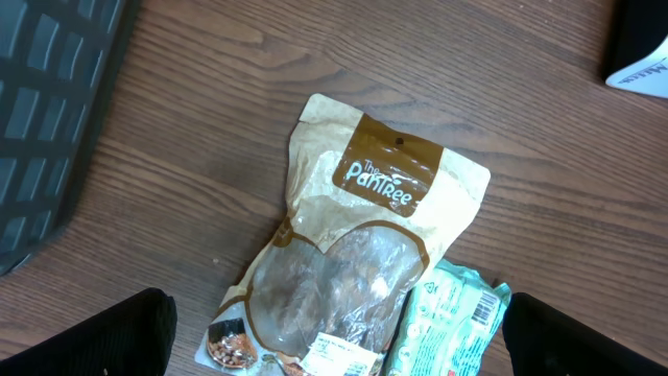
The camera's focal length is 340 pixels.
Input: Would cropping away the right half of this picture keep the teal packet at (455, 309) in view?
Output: No
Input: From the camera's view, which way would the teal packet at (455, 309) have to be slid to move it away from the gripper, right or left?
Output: Right
